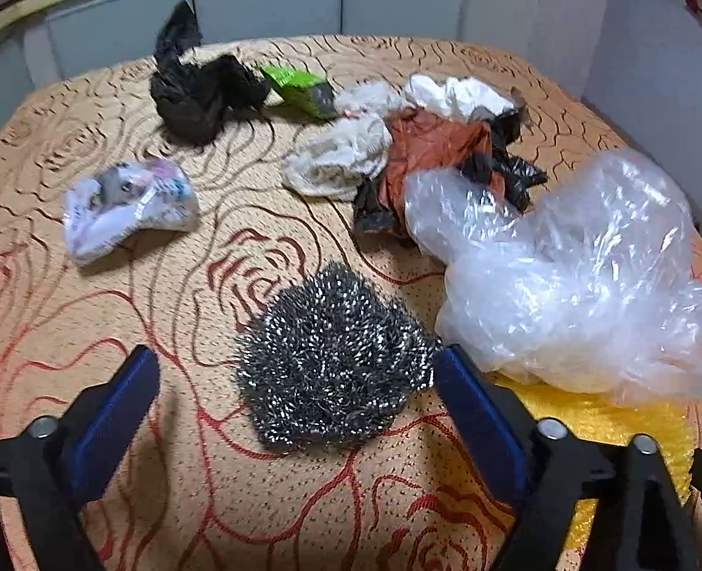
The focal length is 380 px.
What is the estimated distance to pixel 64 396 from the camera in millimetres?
122

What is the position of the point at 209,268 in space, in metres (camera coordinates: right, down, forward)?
(-0.066, -0.007, 0.169)

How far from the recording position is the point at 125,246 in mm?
172

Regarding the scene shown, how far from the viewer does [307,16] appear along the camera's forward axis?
0.75 m

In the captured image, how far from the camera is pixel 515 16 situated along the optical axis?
703 millimetres

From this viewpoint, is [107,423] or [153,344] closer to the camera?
[107,423]

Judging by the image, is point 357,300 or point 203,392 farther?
point 203,392

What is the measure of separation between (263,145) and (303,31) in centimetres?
76.6

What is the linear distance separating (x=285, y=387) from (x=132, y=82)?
0.36m

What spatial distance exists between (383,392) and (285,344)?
33mm

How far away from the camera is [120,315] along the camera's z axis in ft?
0.49

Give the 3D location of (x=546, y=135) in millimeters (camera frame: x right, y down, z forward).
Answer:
(172, -121, 277)

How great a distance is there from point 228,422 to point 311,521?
0.05 m

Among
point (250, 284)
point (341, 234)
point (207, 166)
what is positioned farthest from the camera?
point (207, 166)

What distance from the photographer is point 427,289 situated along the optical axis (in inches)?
6.86

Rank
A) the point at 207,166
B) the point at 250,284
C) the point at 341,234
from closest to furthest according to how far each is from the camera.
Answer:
1. the point at 250,284
2. the point at 341,234
3. the point at 207,166

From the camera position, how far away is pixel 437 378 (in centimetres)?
11.5

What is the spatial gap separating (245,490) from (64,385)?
0.295 feet

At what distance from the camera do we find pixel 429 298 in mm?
171

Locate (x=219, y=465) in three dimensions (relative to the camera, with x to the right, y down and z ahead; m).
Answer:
(-0.044, 0.066, 0.119)

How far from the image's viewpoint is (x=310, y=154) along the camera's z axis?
197mm

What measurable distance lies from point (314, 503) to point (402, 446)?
0.04 meters

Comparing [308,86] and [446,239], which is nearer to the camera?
[446,239]
